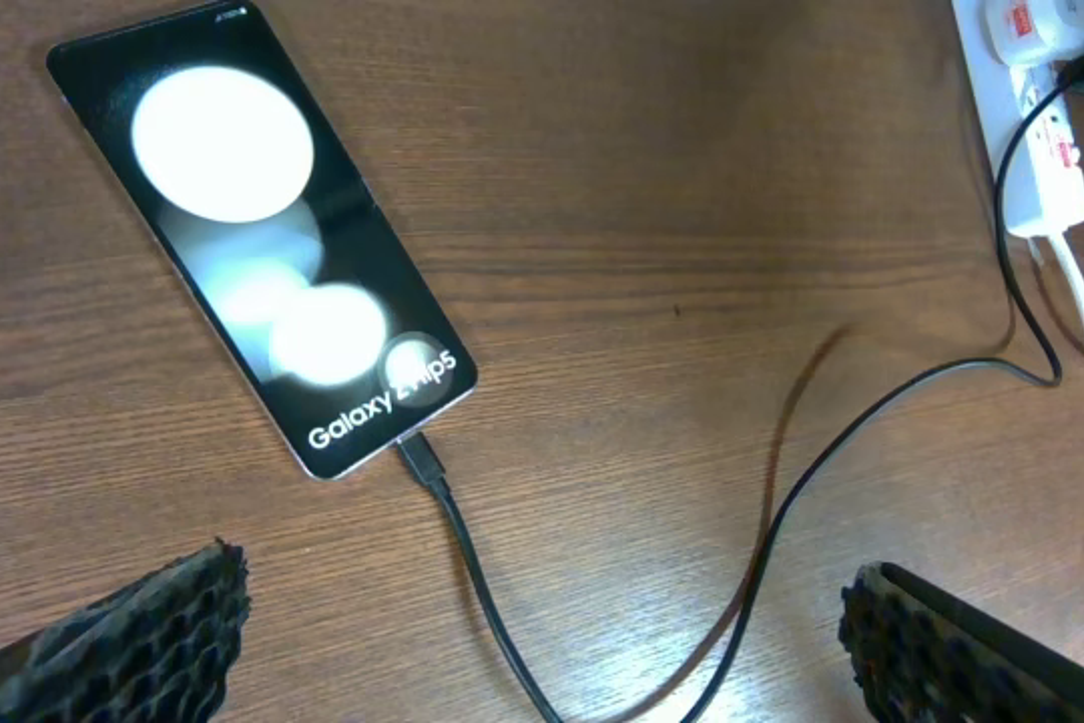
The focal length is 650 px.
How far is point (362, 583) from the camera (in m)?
0.227
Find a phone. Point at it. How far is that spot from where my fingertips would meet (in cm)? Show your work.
Where the fingertips would meet: at (552, 593), depth: about 9.5 cm
Phone: at (185, 91), depth: about 22.0 cm
Forward = object depth - fingertip depth = 22.0 - 9.5 = 12.5 cm
Right of the fingertips: about -12.6 cm
Down from the fingertips: about -12.6 cm
Total distance = sqrt(forward^2 + right^2 + down^2) = sqrt(12.5^2 + (-12.6)^2 + (-12.6)^2) = 21.8 cm
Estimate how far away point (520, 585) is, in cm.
25.1
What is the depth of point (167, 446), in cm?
20.9
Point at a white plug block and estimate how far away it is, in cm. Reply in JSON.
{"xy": [1046, 193], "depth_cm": 40.4}
